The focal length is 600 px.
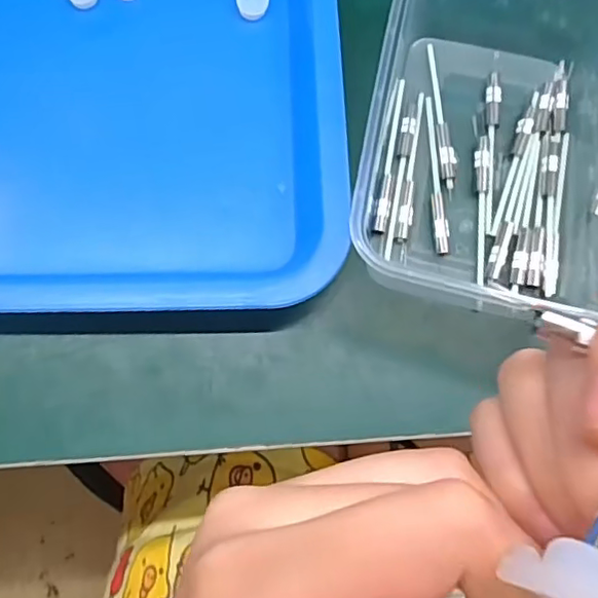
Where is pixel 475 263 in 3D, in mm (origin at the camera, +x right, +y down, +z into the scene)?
(78, -17, 278)

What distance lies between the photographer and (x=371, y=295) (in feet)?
0.901

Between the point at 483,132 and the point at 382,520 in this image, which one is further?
the point at 483,132

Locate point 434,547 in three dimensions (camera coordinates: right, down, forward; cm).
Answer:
(2.2, 4.1, 10.6)

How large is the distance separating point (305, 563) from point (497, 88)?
260mm

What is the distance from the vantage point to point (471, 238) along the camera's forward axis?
0.921 ft

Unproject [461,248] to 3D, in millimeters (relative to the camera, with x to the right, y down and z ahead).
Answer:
(73, -24, 280)

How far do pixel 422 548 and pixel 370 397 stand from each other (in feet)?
0.512

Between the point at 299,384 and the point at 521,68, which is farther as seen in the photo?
the point at 521,68

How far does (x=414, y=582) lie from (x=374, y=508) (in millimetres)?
12

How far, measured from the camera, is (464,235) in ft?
0.922

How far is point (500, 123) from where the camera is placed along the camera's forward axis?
0.961 feet

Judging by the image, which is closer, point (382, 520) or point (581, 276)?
point (382, 520)

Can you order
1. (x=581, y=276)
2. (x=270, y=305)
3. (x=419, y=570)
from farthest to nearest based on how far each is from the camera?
(x=581, y=276)
(x=270, y=305)
(x=419, y=570)

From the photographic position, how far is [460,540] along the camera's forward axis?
0.350 ft

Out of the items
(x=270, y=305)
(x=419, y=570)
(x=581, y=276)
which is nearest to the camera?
(x=419, y=570)

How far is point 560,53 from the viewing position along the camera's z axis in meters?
0.315

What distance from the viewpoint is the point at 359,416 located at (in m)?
0.261

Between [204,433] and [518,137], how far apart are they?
0.654 feet

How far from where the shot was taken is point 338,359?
26.4cm

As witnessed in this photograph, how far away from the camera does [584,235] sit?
28.3 cm

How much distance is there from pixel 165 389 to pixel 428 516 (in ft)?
0.538

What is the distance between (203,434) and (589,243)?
190 millimetres
